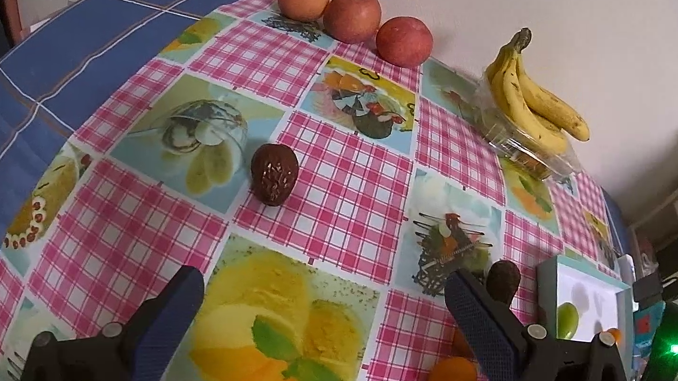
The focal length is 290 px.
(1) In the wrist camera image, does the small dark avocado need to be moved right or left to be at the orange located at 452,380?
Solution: right
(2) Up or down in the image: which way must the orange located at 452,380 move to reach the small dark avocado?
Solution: up
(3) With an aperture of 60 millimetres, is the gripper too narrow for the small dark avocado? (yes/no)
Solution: no
